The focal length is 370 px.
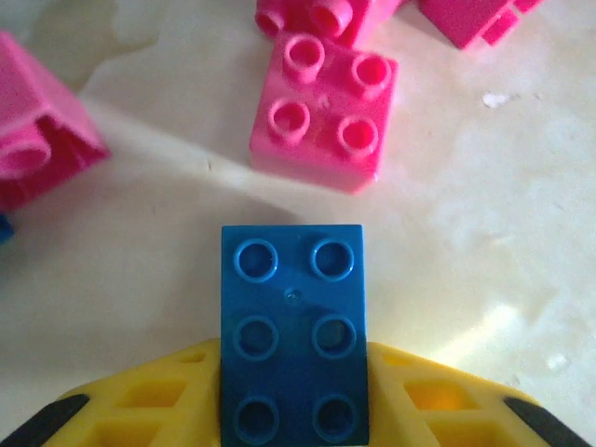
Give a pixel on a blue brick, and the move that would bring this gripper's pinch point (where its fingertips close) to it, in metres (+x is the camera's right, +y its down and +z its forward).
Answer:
(291,298), offset (-0.001, -0.018, -0.013)

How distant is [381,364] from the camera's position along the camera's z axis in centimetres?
7.7

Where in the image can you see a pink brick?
(323,112)

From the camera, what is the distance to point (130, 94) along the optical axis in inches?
4.09

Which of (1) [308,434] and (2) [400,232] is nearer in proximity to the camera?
(1) [308,434]

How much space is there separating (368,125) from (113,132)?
70 millimetres

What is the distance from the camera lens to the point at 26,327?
0.310 feet

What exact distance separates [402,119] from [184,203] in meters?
0.07

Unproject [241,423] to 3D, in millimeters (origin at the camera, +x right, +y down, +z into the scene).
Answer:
(-11, 42, 77)

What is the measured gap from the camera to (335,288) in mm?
81

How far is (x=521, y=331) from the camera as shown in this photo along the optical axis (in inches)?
4.16

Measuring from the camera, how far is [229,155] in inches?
4.10

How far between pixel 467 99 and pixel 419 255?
5.1 centimetres

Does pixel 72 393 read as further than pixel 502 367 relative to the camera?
No

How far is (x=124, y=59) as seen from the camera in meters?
0.10

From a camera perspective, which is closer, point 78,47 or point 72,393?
point 72,393

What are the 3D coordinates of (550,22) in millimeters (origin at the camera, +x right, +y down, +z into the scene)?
(84, -66, 118)

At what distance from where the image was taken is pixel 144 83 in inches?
4.11

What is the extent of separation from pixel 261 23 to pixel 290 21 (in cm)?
1.2
